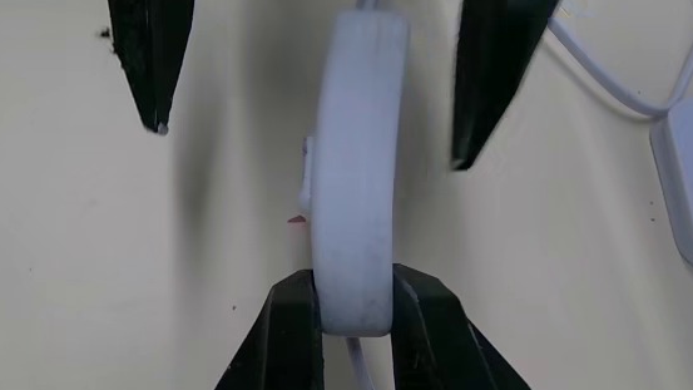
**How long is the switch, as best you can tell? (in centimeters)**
around 5.4 cm

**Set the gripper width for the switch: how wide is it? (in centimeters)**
around 1.3 cm

